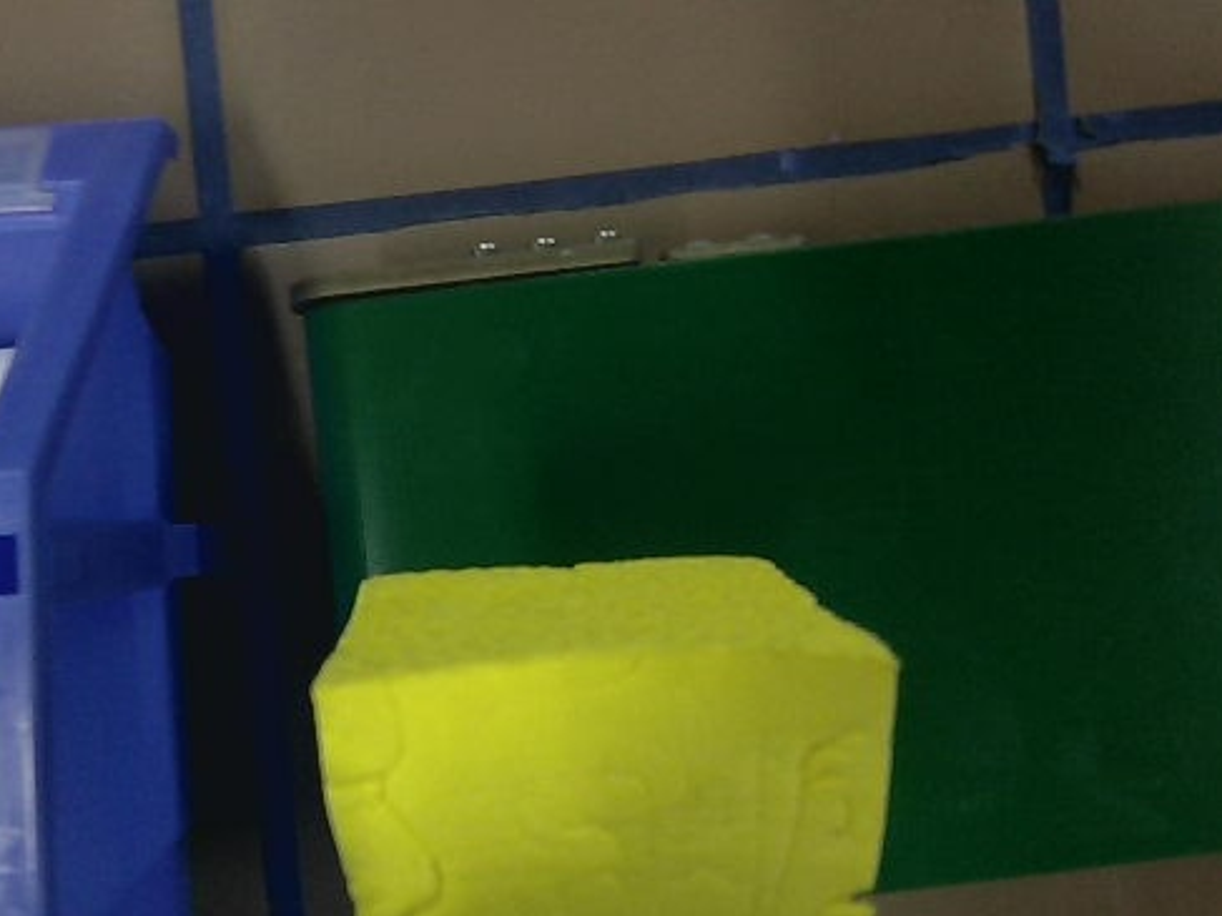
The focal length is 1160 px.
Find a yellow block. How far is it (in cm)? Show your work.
Position in the image: (608, 776)
Opposite edges: (337, 839), (879, 839)
Size in the image = 879 - 337 = 542 px
Real size ≈ 5.7 cm
Distance = focal length · real size / size in the image = 1160 · 5.7 / 542 = 12.2 cm
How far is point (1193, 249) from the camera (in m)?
0.267
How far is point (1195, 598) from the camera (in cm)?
26.4
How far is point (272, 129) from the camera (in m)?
0.335
